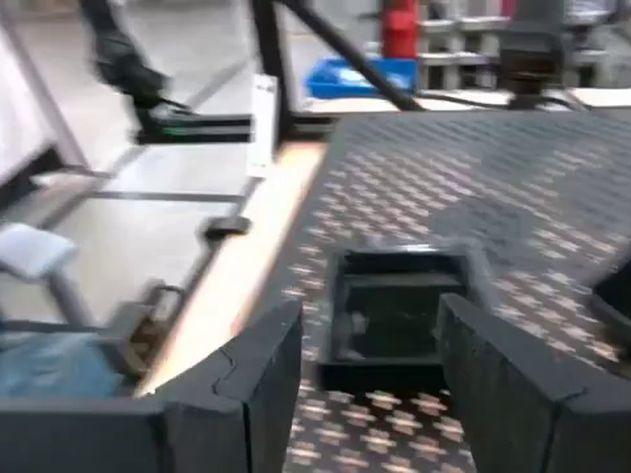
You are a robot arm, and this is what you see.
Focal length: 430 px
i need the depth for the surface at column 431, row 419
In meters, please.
0.143 m
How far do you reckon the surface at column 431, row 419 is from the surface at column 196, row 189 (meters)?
2.200 m
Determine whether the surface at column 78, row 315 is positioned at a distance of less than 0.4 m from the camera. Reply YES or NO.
NO
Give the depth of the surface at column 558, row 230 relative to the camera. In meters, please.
0.215 m
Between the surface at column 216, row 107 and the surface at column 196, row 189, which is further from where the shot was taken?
The surface at column 216, row 107
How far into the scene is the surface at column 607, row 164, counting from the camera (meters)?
0.258 m
